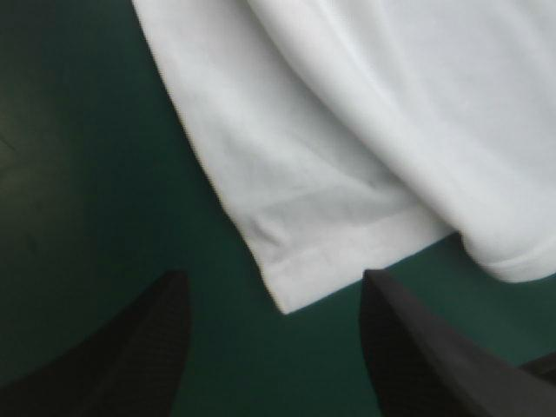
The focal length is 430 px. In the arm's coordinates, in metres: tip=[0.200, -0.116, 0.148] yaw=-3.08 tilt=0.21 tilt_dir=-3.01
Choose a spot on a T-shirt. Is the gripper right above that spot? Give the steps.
T-shirt: at (347, 130)
Going straight down, the gripper lands at: (245, 212)
Error right in the picture ≈ 0.046 m
Error up in the picture ≈ 0.031 m
Picture right, in the arm's axes = (cos(yaw), sin(yaw)) = (cos(-3.08), sin(-3.08)) = (-0.998, -0.062)
Picture up, in the arm's axes = (-sin(yaw), cos(yaw)) = (0.062, -0.998)
Move = error right · picture right + error up · picture up = 0.046 · (-0.998, -0.062) + 0.031 · (0.062, -0.998) = (-0.044, -0.034) m
New position = tip + move = (0.200, -0.116) + (-0.044, -0.034) = (0.156, -0.150) m
Length of the move = √((-0.044)² + (-0.034)²) = 0.056 m
Lined up (within 0.02 m)? 0.056 ≥ 0.02, so no
